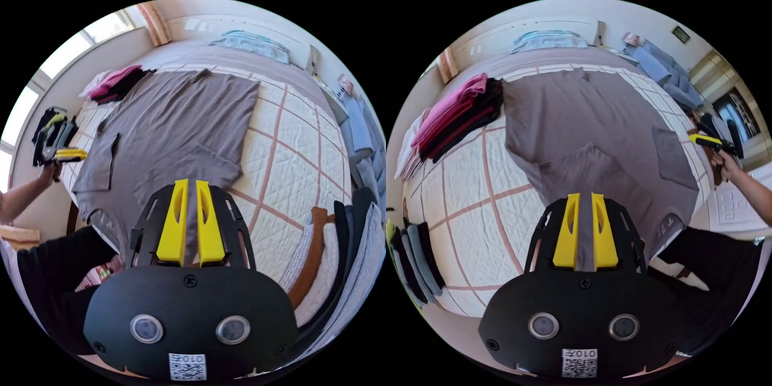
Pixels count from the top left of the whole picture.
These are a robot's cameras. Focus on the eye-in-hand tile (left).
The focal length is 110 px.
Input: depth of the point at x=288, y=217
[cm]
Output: ~20.5 centimeters
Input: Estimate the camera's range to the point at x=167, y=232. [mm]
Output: ~71 millimeters
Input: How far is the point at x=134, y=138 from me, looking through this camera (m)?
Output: ~0.288 meters
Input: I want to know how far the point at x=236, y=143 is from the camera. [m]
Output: ~0.245 meters
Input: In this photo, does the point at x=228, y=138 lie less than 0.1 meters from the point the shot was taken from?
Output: no
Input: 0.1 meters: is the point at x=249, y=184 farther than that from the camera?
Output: yes
